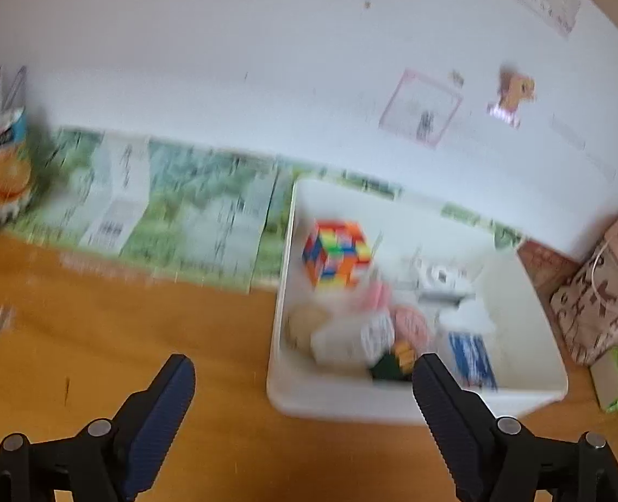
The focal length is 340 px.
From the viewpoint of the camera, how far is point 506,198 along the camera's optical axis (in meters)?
0.384

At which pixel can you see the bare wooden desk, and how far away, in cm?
[109, 369], 24.2 cm

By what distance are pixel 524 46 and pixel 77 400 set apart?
54.8 centimetres

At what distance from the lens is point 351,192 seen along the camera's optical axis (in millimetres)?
387

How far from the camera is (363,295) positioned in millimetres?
387

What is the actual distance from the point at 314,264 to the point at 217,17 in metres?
0.281

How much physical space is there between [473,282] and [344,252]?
0.248 metres

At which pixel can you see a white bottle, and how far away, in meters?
(354, 338), 0.264 meters

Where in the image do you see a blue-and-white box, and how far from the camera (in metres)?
(473, 360), 0.316 metres

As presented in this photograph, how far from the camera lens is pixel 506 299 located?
39.3 centimetres

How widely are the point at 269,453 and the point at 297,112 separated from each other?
1.060 feet

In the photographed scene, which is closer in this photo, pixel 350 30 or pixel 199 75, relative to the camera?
pixel 350 30

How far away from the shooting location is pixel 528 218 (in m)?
0.402

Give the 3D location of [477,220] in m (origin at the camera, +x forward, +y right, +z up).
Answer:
(0.407, 0.226, 0.043)

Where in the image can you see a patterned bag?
(604, 308)

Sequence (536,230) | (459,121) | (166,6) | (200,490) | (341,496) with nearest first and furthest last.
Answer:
(200,490)
(341,496)
(166,6)
(459,121)
(536,230)

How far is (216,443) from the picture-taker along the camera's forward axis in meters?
0.227

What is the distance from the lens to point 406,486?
23.5 cm

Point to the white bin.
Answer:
(408,404)

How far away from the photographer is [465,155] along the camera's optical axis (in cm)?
35.0

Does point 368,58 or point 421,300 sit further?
point 421,300

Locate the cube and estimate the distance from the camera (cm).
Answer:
(336, 252), 34.4 cm

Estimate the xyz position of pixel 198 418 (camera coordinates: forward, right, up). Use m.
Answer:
(0.239, -0.090, -0.136)
